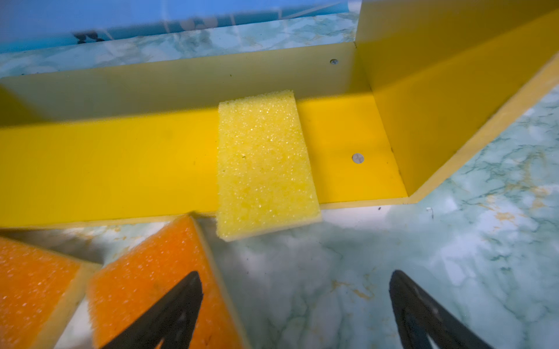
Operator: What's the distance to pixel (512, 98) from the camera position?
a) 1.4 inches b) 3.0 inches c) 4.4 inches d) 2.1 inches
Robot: b)
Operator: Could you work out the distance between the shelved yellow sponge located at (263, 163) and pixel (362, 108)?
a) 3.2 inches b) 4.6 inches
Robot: b)
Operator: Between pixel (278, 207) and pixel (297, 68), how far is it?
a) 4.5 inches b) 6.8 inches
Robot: b)
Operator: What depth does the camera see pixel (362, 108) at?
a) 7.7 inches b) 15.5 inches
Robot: a)
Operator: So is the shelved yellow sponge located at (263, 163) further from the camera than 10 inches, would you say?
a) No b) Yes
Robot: a)
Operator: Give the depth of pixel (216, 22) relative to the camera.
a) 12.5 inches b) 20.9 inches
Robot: a)
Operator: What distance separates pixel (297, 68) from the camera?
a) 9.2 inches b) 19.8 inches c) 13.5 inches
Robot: a)
